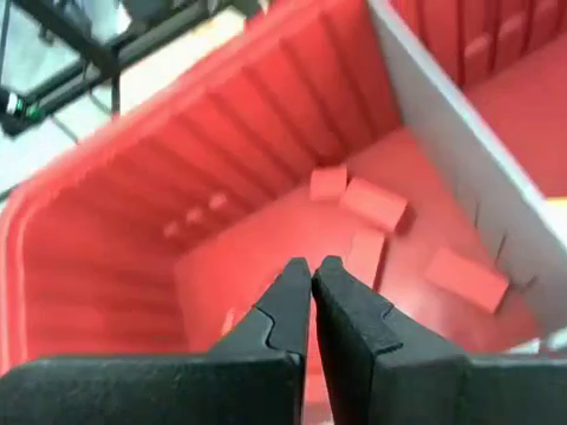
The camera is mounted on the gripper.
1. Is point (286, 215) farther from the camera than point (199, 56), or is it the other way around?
point (199, 56)
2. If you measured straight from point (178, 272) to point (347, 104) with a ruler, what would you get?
approx. 10.7 inches
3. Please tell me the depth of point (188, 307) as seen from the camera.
approx. 17.3 inches
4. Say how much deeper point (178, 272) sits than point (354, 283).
approx. 14.7 inches
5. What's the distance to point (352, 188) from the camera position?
approx. 15.1 inches
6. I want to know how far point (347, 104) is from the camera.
approx. 14.0 inches
